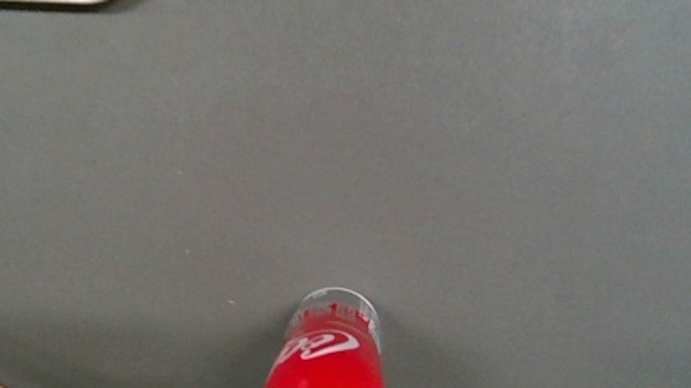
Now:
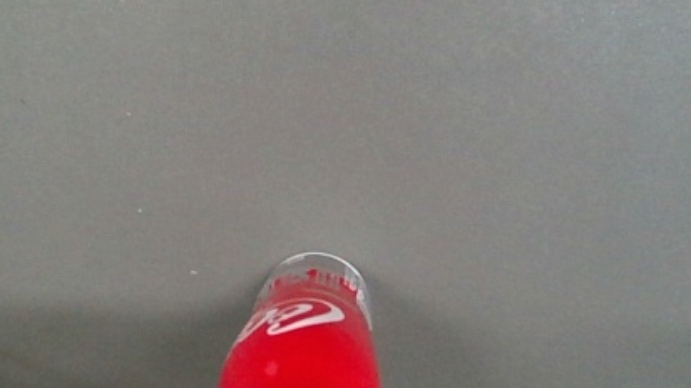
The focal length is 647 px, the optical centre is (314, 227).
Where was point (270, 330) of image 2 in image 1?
[303, 355]
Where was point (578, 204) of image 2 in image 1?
[548, 248]
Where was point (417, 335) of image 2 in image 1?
[415, 355]
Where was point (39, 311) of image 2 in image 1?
[104, 333]
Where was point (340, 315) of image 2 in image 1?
[356, 343]
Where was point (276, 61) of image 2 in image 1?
[301, 131]
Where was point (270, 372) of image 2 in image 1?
[302, 387]
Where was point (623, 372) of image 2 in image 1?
[587, 386]
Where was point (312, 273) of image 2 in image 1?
[333, 306]
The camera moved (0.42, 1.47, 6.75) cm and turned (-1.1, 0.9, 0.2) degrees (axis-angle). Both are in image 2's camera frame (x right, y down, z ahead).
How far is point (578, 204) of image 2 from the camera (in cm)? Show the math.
Same point in image 1: (548, 248)
Lens distortion: small
Corrected for the turn = (548, 248) rotated by (1.1, -0.9, -0.2) degrees = (537, 235)
Parallax in x = 537 − 578 = -41 px
Pixels from centre = 537 − 314 = 223 px
Depth = (focal length × move right − pixels from centre × move ahead) ÷ parallax = (647 × 0.42 − 223 × 6.75) ÷ (-41) = (271.74 − 1505.25) ÷ (-41) = -1233.51 ÷ (-41) = 30.1 cm
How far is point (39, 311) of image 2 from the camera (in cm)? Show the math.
Same point in image 1: (104, 333)
Lens distortion: small
Corrected for the turn = (104, 333) rotated by (1.1, -0.9, -0.2) degrees = (94, 322)
Parallax in x = 94 − 39 = 55 px
Pixels from centre = 94 − 314 = -220 px
Depth = (focal length × move right − pixels from centre × move ahead) ÷ parallax = (647 × 0.42 − (-220) × 6.75) ÷ 55 = (271.74 − (-1485)) ÷ 55 = 1756.74 ÷ 55 = 31.9 cm
